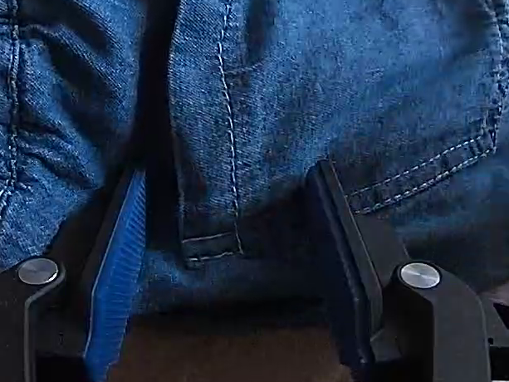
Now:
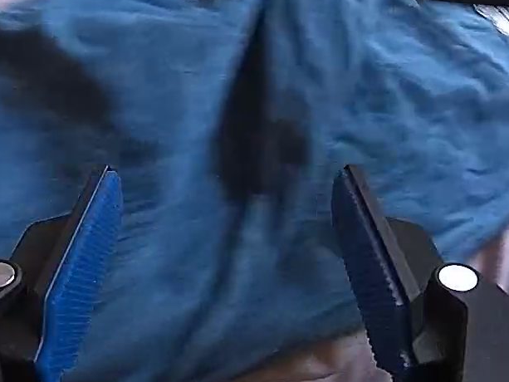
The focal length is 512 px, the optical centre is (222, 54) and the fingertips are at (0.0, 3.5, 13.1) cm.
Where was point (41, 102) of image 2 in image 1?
out of view
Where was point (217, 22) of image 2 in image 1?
out of view
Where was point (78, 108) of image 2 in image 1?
out of view
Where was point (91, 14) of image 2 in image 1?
out of view
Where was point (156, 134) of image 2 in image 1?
out of view
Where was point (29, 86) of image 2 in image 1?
out of view
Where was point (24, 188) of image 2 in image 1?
[425, 33]
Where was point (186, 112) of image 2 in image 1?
out of view
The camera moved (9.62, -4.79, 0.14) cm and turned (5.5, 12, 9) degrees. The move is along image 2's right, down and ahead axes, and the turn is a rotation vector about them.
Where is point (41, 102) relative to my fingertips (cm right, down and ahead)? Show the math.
Same point in image 1: out of view, so can't triangulate
Estimated depth: about 17.9 cm
Right of the camera: about -6.6 cm
Down from the camera: about 1.8 cm
From the fingertips = (right, down, depth) - fingertips = (-6.6, 1.8, 17.9) - (0.0, 3.5, 13.1) = (-6.6, -1.7, 4.8) cm
Between the fingers? no
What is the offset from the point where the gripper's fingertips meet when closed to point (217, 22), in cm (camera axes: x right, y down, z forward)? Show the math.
Same point in image 1: out of view, so can't triangulate
Estimated depth: about 20.8 cm
Right of the camera = (x - centre x) * depth / focal length = (217 - 222) * 20.8 / 512 = -0.2 cm
Down from the camera = (y - centre y) * depth / focal length = (22 - 54) * 20.8 / 512 = -1.3 cm
From the fingertips = (right, down, depth) - fingertips = (-0.2, -1.3, 20.8) - (0.0, 3.5, 13.1) = (-0.2, -4.8, 7.7) cm
Between the fingers? no
